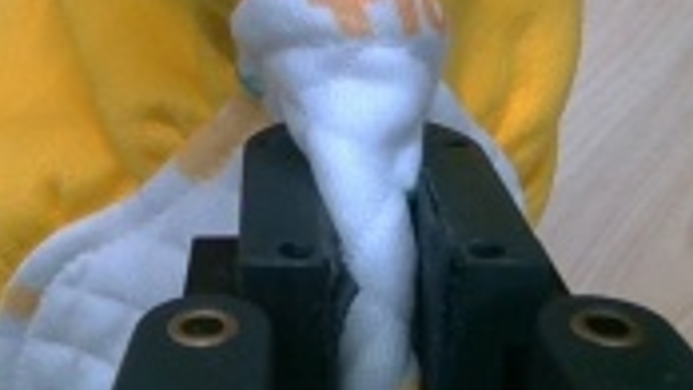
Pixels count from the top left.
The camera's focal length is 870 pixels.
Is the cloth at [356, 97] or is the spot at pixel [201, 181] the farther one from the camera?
The spot at pixel [201, 181].
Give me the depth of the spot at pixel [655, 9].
338 mm.
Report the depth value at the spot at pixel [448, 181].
92 mm.
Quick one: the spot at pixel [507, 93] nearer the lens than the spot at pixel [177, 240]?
No.
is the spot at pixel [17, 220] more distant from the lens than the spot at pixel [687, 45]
No.
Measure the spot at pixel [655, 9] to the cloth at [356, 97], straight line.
283 mm.
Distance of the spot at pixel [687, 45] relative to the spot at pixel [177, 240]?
266 mm.
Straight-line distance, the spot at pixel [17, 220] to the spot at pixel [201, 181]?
45 mm.
